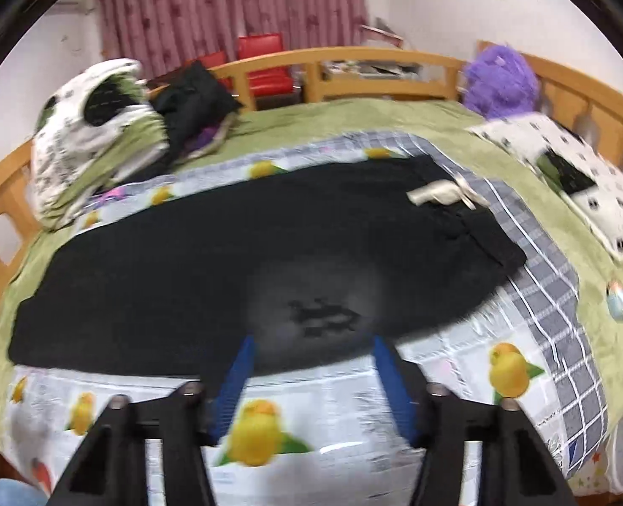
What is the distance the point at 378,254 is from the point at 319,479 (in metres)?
0.24

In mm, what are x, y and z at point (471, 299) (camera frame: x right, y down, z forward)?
(172, 46, 238)

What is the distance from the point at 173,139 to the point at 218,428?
764mm

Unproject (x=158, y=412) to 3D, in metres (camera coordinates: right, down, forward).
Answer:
(-0.049, 0.049, 0.060)

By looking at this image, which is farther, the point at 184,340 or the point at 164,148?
the point at 164,148

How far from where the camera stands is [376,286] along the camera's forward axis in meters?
0.27

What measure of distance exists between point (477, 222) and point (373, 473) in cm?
32.2

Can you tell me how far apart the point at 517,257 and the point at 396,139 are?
1.450ft

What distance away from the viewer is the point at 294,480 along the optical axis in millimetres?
152

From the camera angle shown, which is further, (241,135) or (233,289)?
(241,135)

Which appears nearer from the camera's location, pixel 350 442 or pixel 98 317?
pixel 350 442

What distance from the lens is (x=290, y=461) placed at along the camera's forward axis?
165mm

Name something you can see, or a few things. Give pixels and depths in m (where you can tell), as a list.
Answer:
- pants (223, 255): 0.308 m
- purple plush (499, 80)
- dotted pillow (573, 175)
- sheet (328, 411): 0.196 m
- wooden rail (349, 61)

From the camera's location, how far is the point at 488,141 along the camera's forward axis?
25.58 inches

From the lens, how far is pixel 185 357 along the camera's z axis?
236 millimetres

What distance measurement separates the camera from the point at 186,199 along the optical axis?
0.47 m

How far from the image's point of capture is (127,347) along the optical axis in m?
0.24

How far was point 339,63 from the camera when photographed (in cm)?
147.3
